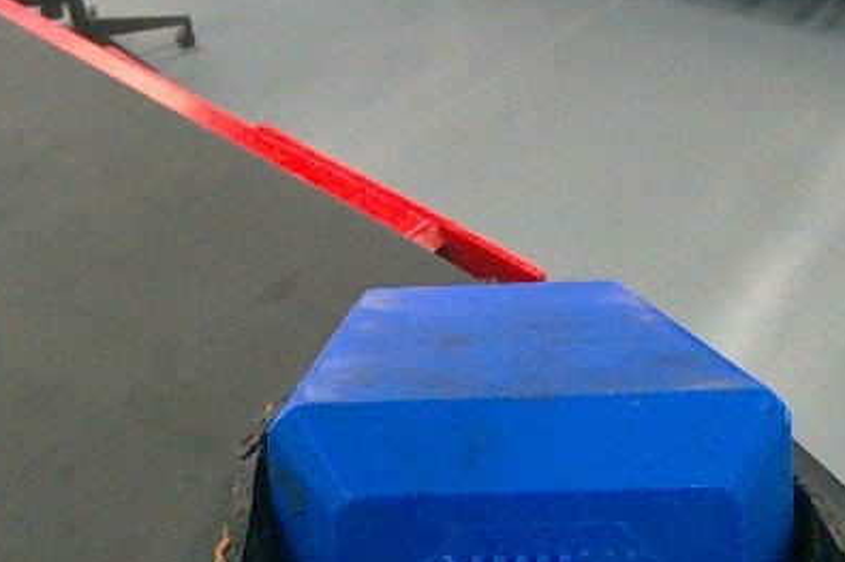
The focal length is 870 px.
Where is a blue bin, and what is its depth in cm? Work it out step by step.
Location: (533, 454)
Opposite edges: (274, 504), (792, 504)
Apparent span = 792 - 274 = 518 px
Actual span ≈ 4.5 cm
Depth = focal length × actual span / apparent span = 870 × 4.5 / 518 = 7.6 cm
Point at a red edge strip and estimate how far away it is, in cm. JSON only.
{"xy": [377, 201], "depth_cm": 69.8}
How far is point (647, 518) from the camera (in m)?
0.07
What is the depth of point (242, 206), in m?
0.70
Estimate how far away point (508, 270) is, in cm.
63.2
